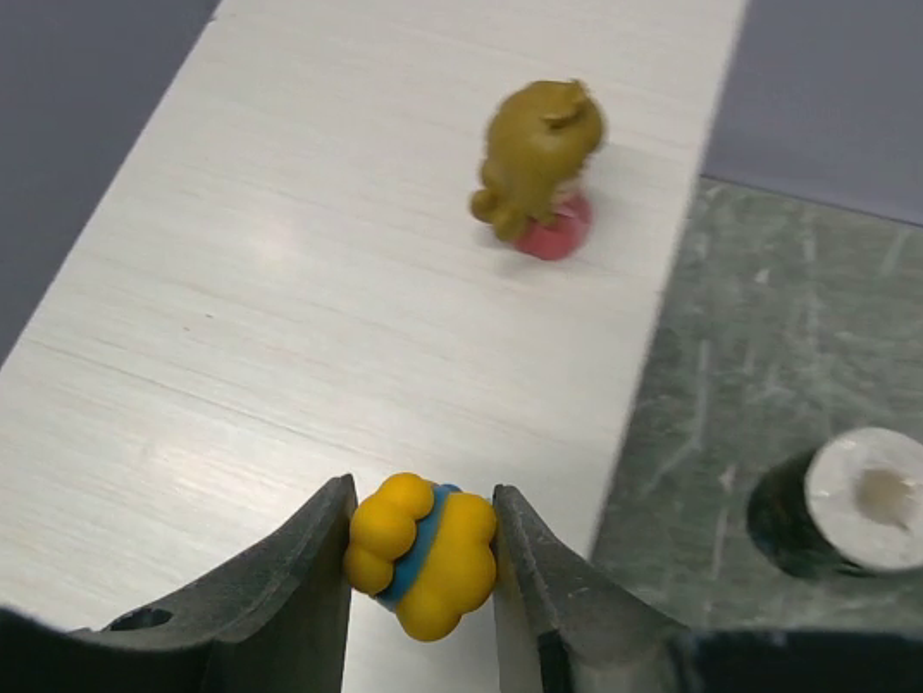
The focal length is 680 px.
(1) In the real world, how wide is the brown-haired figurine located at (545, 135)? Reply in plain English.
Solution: Maybe 0.030 m.
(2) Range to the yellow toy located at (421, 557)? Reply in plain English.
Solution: Roughly 0.125 m from the viewpoint.
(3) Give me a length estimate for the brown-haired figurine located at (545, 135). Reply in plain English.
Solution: Estimated 0.054 m.
